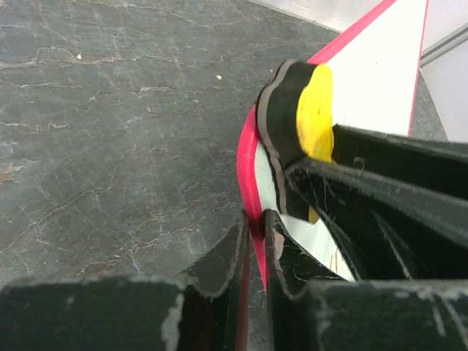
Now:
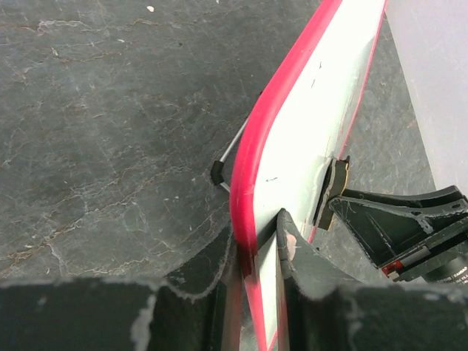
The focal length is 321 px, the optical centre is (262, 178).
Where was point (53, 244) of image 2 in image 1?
[134, 257]
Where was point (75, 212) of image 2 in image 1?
[152, 232]
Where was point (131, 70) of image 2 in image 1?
[202, 123]
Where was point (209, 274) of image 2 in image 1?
on the gripper
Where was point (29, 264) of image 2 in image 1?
[116, 271]
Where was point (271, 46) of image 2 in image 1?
hidden
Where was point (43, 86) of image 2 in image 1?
[138, 134]
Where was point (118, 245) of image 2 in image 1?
[183, 264]
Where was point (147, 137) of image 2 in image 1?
[211, 176]
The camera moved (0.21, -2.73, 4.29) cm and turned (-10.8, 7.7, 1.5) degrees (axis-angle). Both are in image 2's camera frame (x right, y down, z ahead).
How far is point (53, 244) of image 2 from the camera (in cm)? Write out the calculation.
Same point in image 1: (134, 257)
Lens distortion: small
Without the rotation = (134, 257) rotated by (10.8, -7.7, -1.5) degrees = (87, 202)
Shift in y = 202 − 244 = -42 px
Pixels from centre = 202 − 178 = 24 px
Depth = (focal length × move down − pixels from centre × move ahead) ÷ shift = (321 × (-2.73) − 24 × 4.29) ÷ (-42) = (-876.33 − 102.96) ÷ (-42) = -979.29 ÷ (-42) = 23.3 cm
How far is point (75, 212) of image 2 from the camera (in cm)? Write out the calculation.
Same point in image 1: (152, 232)
Lens distortion: small
Without the rotation = (152, 232) rotated by (10.8, -7.7, -1.5) degrees = (104, 176)
Shift in y = 176 − 212 = -36 px
Pixels from centre = 176 − 178 = -2 px
Depth = (focal length × move down − pixels from centre × move ahead) ÷ shift = (321 × (-2.73) − (-2) × 4.29) ÷ (-36) = (-876.33 − (-8.58)) ÷ (-36) = -867.75 ÷ (-36) = 24.1 cm
